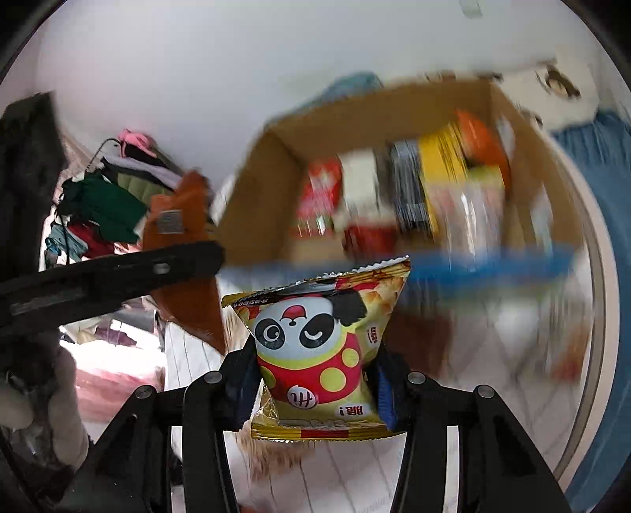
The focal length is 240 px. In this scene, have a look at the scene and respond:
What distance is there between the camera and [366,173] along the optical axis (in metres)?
0.29

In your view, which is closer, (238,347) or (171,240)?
(171,240)

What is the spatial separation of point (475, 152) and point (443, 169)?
0.04 m

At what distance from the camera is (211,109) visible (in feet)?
3.73

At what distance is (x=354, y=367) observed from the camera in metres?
0.09

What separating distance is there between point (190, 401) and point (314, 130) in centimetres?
36.3

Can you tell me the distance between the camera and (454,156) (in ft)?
0.71

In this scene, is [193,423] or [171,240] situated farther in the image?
[171,240]

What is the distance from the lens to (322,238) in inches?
12.41

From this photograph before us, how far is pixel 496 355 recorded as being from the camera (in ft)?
0.56

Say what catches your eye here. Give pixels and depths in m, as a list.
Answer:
- orange bag (179, 221): 0.130 m
- box (256, 190): 0.322 m
- yellow panda bag (315, 347): 0.089 m

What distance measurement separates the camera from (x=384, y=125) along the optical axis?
29.0 cm

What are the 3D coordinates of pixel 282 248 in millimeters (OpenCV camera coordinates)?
(-43, -29, 344)

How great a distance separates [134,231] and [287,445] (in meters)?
1.71

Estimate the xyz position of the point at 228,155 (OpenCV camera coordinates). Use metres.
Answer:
(-0.603, -0.805, 1.533)

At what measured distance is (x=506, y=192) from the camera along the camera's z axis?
0.685ft

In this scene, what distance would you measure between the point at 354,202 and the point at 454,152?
0.452ft

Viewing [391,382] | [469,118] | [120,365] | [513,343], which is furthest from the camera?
[120,365]
